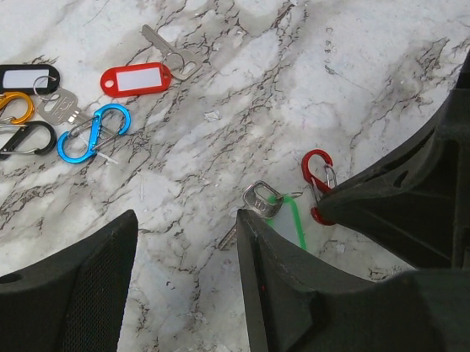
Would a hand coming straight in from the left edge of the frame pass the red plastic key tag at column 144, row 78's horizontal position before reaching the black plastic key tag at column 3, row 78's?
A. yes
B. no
B. no

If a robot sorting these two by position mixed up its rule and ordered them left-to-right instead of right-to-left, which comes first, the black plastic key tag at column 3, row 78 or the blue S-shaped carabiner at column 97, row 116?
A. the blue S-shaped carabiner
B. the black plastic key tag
B. the black plastic key tag

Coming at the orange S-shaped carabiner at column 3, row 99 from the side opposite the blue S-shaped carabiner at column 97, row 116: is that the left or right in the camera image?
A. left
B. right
A. left

